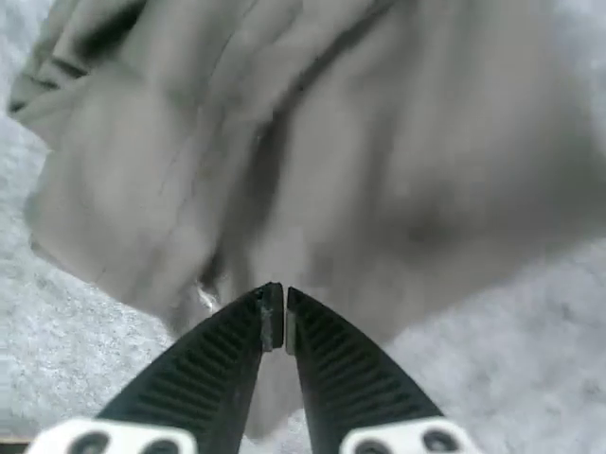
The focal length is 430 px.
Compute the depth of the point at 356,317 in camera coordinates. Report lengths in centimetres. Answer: The camera is 18.3 centimetres from the point at 356,317.
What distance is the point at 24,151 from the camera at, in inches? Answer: Around 6.1 inches.
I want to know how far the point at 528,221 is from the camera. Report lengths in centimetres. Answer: Maybe 15.7 centimetres.
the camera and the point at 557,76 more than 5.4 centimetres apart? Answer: yes
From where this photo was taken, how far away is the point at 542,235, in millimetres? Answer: Looks like 159 millimetres.
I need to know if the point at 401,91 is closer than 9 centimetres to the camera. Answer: no
